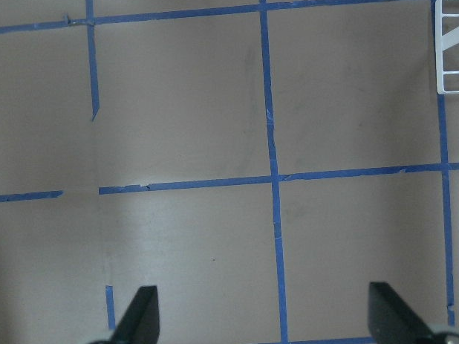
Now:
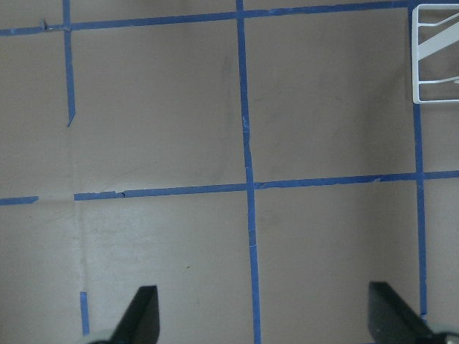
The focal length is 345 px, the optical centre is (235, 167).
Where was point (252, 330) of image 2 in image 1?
[277, 323]
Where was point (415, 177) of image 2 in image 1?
[440, 168]
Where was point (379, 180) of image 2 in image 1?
[404, 171]
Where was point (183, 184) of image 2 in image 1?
[207, 177]
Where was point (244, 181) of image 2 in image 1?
[269, 173]
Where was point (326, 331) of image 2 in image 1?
[352, 323]
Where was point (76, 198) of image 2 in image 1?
[100, 192]
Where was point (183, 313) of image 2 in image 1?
[208, 306]
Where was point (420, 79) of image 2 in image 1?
[444, 69]
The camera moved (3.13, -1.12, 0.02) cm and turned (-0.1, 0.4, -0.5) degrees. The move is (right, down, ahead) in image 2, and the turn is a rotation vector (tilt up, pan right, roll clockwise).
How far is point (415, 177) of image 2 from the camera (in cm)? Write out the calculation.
In image 1: (440, 168)
Lens distortion: small
Corrected for the turn = (440, 168) rotated by (0.1, -0.4, 0.5) degrees = (437, 169)
Disparity in x = 437 - 415 = 22 px
Pixels from centre = 437 - 235 = 202 px
Depth = (focal length * move right - pixels from centre * move ahead) / disparity = (345 * 3.13 - 202 * 0.02) / 22 = (1079.85 - 4.04) / 22 = 1075.81 / 22 = 48.9 cm
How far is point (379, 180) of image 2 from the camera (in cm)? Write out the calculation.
In image 1: (404, 171)
Lens distortion: small
Corrected for the turn = (404, 171) rotated by (0.1, -0.4, 0.5) degrees = (401, 172)
Disparity in x = 401 - 379 = 22 px
Pixels from centre = 401 - 235 = 166 px
Depth = (focal length * move right - pixels from centre * move ahead) / disparity = (345 * 3.13 - 166 * 0.02) / 22 = (1079.85 - 3.32) / 22 = 1076.53 / 22 = 48.9 cm
